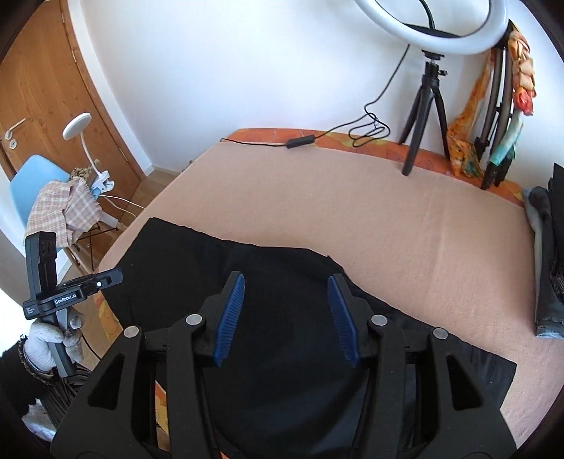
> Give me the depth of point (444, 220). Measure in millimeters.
About 257 mm.
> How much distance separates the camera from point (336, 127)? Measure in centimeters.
Maybe 44.8 cm.
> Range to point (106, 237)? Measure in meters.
It's roughly 1.076 m from the lens.
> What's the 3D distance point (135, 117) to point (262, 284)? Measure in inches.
roughly 55.2 in
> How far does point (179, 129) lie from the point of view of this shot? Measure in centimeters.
Roughly 84.4 cm from the viewpoint.
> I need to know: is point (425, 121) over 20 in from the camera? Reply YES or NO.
NO
